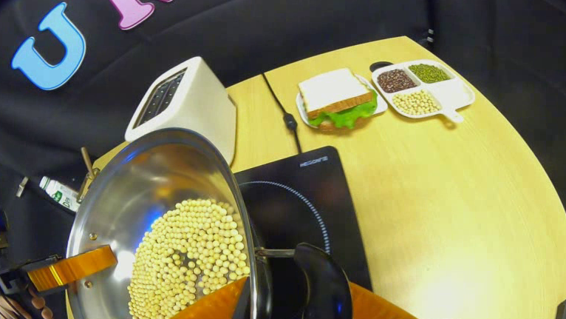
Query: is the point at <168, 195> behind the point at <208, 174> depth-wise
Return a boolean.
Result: True
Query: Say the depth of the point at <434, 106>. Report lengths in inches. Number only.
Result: 11.2
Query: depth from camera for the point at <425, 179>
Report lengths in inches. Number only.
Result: 9.6
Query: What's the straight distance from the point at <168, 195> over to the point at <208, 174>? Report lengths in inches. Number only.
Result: 2.9
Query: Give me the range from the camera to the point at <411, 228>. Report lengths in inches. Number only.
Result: 8.5
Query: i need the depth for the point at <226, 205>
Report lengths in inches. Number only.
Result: 7.7
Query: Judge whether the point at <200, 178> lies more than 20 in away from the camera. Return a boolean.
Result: False
